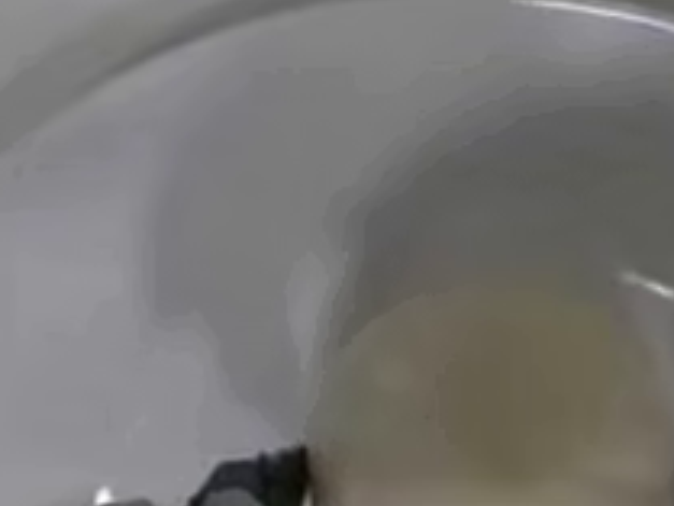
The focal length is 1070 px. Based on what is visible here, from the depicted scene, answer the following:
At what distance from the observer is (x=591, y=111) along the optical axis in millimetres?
227

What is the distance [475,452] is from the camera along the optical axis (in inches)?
8.93

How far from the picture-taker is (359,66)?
0.227 metres

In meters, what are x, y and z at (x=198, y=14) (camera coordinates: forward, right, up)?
(0.247, -0.031, 0.054)

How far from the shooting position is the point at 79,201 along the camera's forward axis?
230mm

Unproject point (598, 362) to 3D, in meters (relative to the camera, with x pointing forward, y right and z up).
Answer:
(0.229, 0.057, -0.024)

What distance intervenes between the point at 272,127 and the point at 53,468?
8.7 centimetres

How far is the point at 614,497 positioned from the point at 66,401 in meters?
0.119

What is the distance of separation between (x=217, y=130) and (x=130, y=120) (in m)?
0.018

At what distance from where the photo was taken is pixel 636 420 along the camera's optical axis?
22.6 centimetres

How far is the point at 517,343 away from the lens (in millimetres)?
231

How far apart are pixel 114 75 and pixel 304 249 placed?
0.195ft

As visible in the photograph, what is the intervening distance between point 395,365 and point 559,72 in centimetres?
7.3

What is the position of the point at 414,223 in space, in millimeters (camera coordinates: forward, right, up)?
(234, 17, 6)

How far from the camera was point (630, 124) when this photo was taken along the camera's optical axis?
0.227m

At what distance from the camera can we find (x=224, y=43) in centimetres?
22.5

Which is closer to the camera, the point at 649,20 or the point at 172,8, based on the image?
the point at 649,20

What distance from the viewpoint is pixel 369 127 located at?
230 millimetres

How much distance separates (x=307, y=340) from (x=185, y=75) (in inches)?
2.44
